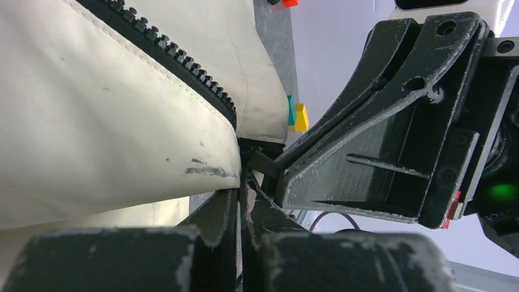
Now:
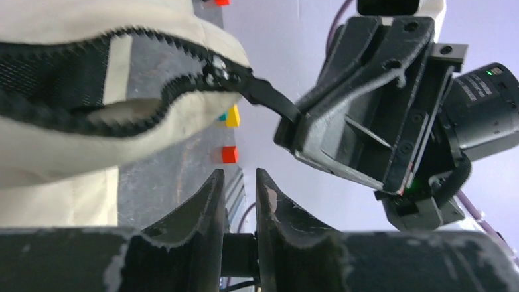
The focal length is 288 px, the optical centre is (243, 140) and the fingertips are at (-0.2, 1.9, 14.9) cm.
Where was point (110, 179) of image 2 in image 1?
[182, 202]
